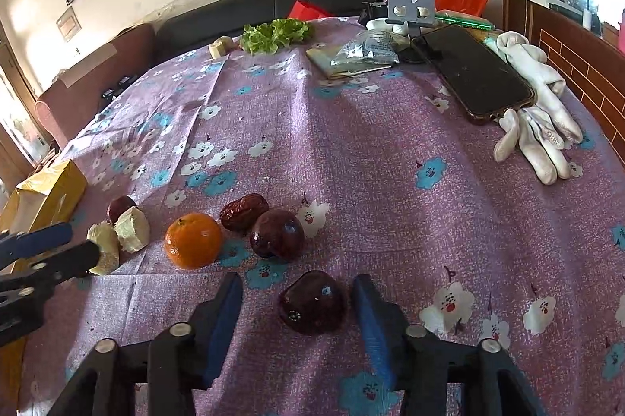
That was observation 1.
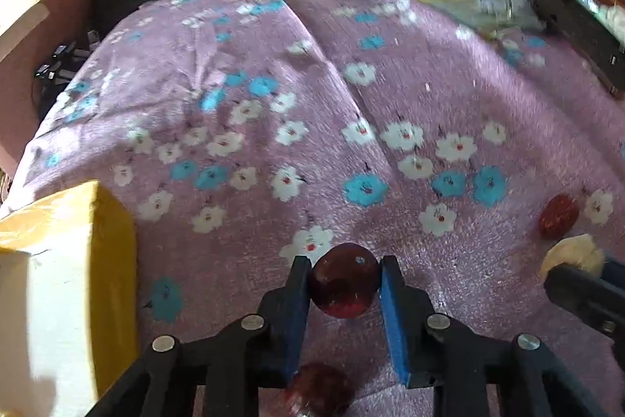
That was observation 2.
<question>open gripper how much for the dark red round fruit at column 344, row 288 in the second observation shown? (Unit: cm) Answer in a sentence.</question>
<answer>Edge to edge, the dark red round fruit at column 344, row 288 in the second observation shown spans 2.6 centimetres.</answer>
